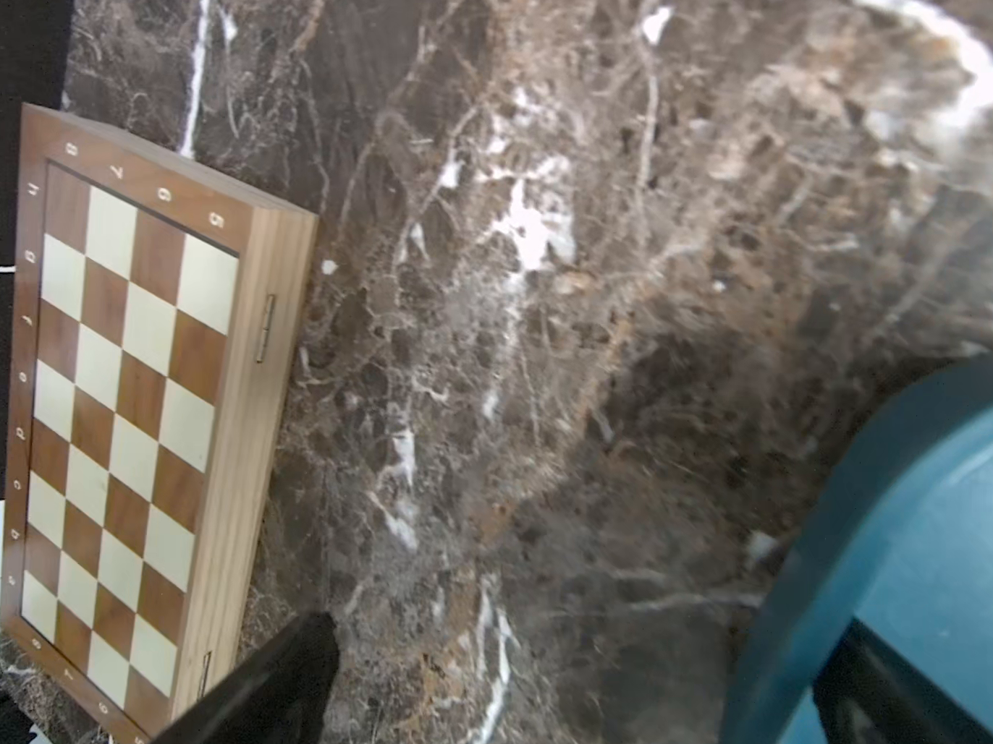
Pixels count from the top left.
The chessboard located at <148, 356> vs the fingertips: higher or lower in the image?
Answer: higher
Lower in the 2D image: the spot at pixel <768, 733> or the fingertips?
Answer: the spot at pixel <768, 733>
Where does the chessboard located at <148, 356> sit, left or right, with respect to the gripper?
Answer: left
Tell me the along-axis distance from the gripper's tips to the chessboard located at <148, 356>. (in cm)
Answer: 9.8 cm
